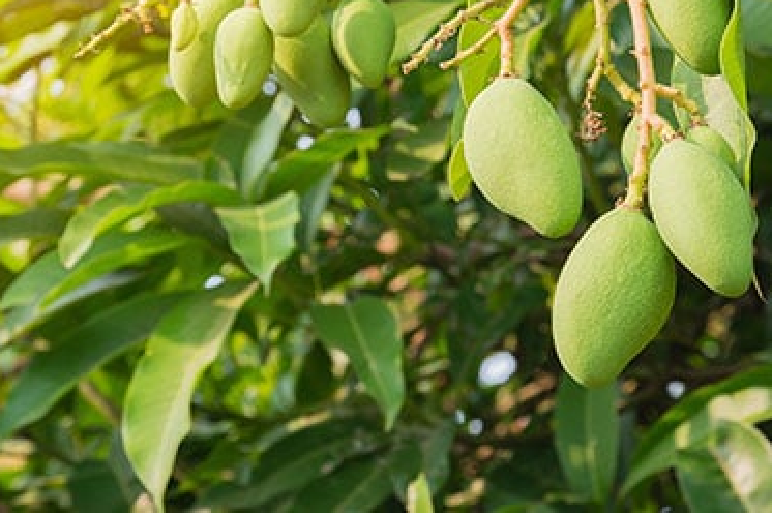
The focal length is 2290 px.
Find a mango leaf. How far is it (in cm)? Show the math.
Position in the image: (174, 379)
Edges: (135, 472), (224, 284)
Span in the image = sqrt((224 - 135)**2 + (472 - 284)**2) = 208 px
Actual span ~ 16.0 cm
Depth = focal length * actual span / span in the image = 2290 * 16.0 / 208 = 176.2 cm
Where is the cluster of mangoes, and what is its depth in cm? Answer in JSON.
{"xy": [679, 172], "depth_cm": 114.1}
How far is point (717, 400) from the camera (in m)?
1.869
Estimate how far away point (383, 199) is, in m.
2.232
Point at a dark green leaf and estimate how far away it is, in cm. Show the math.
Position in the image: (367, 346)
Edges: (342, 305), (400, 406)
Span in the image = sqrt((400 - 342)**2 + (406 - 305)**2) = 116 px
Actual span ~ 9.5 cm
Depth = focal length * actual span / span in the image = 2290 * 9.5 / 116 = 187.5 cm
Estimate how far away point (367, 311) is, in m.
1.909
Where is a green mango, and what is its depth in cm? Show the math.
Position in the image: (611, 296)
Edges: (582, 383), (640, 214)
Span in the image = sqrt((640 - 582)**2 + (383 - 214)**2) = 179 px
Actual span ~ 9.0 cm
Depth = focal length * actual span / span in the image = 2290 * 9.0 / 179 = 115.1 cm
